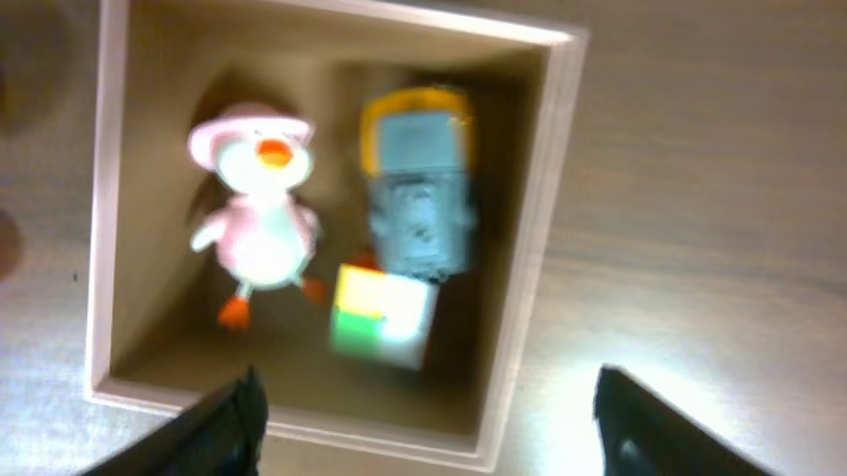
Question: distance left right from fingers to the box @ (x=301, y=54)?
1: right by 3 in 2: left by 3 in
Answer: 2

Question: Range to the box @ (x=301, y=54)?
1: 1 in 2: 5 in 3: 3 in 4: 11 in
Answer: 4

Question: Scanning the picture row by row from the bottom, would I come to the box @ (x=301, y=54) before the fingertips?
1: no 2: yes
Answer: 1

